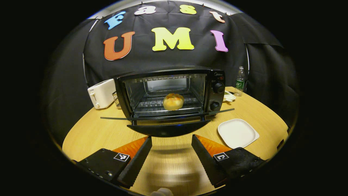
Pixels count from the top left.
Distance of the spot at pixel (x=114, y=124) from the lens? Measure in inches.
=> 10.9 inches from the camera.
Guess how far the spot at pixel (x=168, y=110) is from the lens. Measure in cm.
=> Estimated at 26.6 centimeters.
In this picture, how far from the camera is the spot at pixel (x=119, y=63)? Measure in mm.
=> Looks like 518 millimeters.
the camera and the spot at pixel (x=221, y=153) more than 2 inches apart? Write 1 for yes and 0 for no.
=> 1
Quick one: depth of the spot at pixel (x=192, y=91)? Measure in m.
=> Roughly 0.378 meters.
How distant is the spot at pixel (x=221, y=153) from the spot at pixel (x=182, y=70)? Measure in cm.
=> Around 21.0 centimeters.
